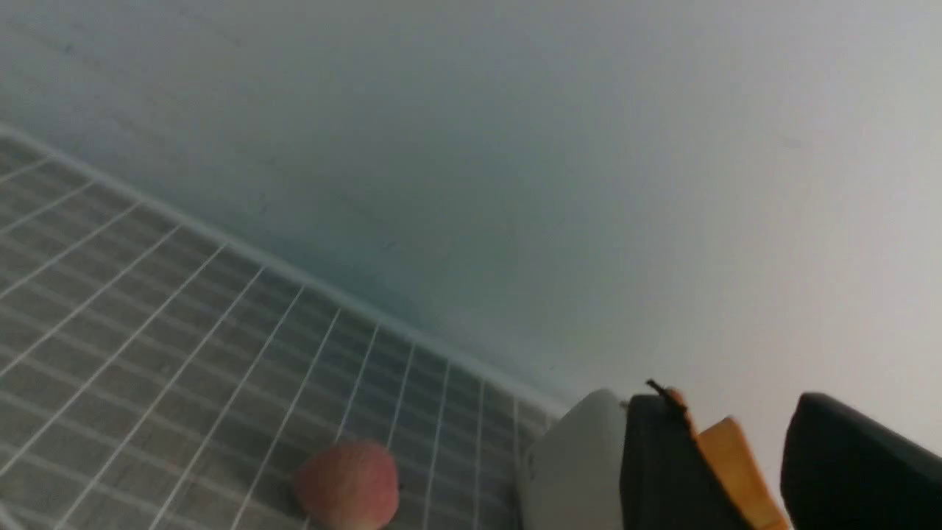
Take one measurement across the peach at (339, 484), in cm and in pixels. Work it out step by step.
Actual span ≈ 7.6 cm
Endpoints: (294, 484), (398, 484)
Span in pixels = 398 - 294 = 104 px
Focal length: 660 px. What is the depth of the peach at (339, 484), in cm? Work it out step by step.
Depth = focal length · actual span / span in pixels = 660 · 7.6 / 104 = 48.2 cm
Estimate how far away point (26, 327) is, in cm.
52.6
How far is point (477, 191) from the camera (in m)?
0.68
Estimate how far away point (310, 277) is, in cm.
75.1
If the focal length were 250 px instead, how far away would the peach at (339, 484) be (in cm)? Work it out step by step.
Depth = focal length · actual span / span in pixels = 250 · 7.6 / 104 = 18.3 cm
